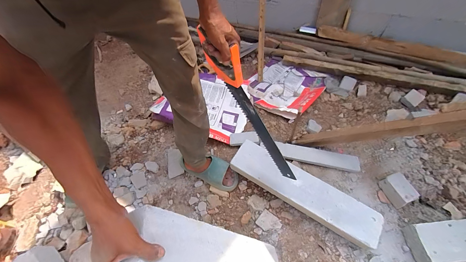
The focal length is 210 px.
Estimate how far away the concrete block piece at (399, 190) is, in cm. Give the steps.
Opposite edges: (388, 175), (409, 203)
Physical span: about 14.1 cm
Span in pixels = sqrt((409 - 388)^2 + (203 - 175)^2) = 35 px
Distance from the camera = focal length * physical span / span in pixels = 210 * 14.1 / 35 = 84.6 cm
